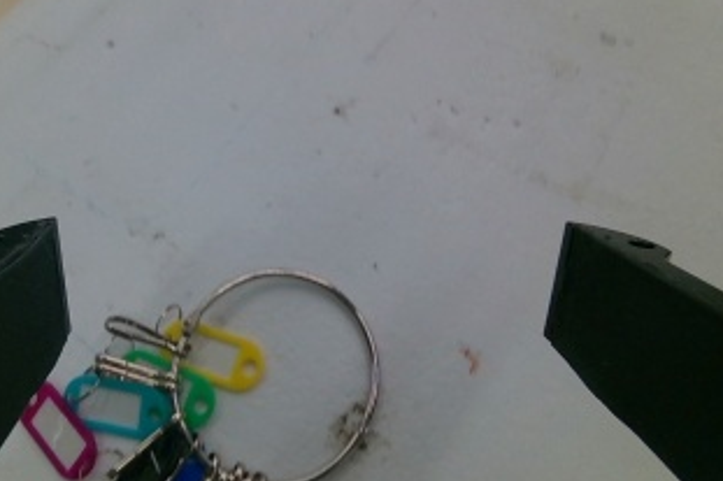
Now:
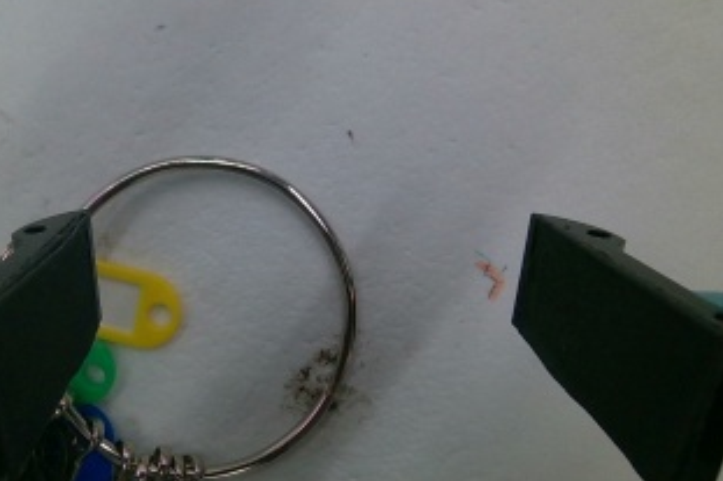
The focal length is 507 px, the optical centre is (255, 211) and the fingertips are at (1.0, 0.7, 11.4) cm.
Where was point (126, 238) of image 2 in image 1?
[234, 318]
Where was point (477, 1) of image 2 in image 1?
[447, 199]
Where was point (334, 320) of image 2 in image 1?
[364, 382]
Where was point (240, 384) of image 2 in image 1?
[298, 424]
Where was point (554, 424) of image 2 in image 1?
[533, 480]
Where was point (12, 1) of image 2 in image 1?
[192, 189]
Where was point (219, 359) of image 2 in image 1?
[285, 404]
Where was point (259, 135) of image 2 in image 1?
[321, 263]
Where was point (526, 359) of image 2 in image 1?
[503, 419]
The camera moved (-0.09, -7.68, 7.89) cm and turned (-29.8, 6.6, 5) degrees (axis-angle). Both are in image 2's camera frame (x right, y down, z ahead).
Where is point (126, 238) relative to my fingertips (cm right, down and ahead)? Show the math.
Match in image 1: (234, 318)
Lens distortion: small
Without the rotation = (234, 318) rotated by (29.8, -6.6, -5) degrees = (170, 51)
Parallax in y = 51 − 238 = -187 px
Pixels from centre = 51 − 211 = -160 px
Depth = (focal length × move down − pixels from centre × move ahead) / parallax = (507 × (-7.68) − (-160) × 7.89) / (-187) = (-3893.76 − (-1262.4)) / (-187) = -2631.36 / (-187) = 14.1 cm
Right of the camera = (x − centre x) × depth / focal length = (126 − 255) × 14.1 / 507 = -3.6 cm
Down from the camera = (y − centre y) × depth / focal length = (238 − 211) × 14.1 / 507 = 0.8 cm
Offset = (right, down, depth) − fingertips = (-3.6, 0.8, 14.1) − (1.0, 0.7, 11.4) = (-4.6, 0.1, 2.7) cm
Would closing now pinch that exact spot? no
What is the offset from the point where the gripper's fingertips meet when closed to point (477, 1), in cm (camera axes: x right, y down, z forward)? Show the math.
Match in image 1: (447, 199)
Lens distortion: small
Without the rotation = (447, 199) rotated by (29.8, -6.6, -5) degrees = (394, -107)
Parallax in y = -107 − 1 = -108 px
Pixels from centre = -107 − 211 = -318 px
Depth = (focal length × move down − pixels from centre × move ahead) / parallax = (507 × (-7.68) − (-318) × 7.89) / (-108) = (-3893.76 − (-2509.02)) / (-108) = -1384.74 / (-108) = 12.8 cm
Right of the camera = (x − centre x) × depth / focal length = (477 − 255) × 12.8 / 507 = 5.6 cm
Down from the camera = (y − centre y) × depth / focal length = (1 − 211) × 12.8 / 507 = -5.3 cm
Offset = (right, down, depth) − fingertips = (5.6, -5.3, 12.8) − (1.0, 0.7, 11.4) = (4.6, -6.0, 1.4) cm
Would closing now pinch that exact spot? no
